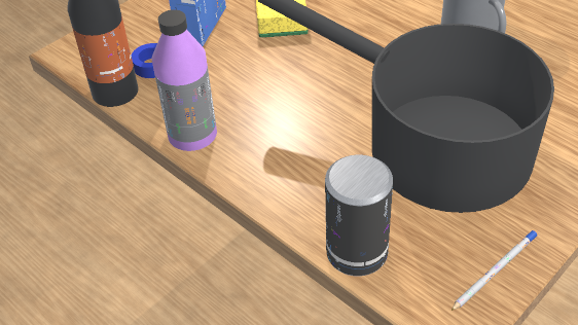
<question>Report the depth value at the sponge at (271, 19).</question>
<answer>111.4 cm</answer>
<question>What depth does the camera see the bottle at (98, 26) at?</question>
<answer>96.0 cm</answer>
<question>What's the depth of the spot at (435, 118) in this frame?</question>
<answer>100.6 cm</answer>
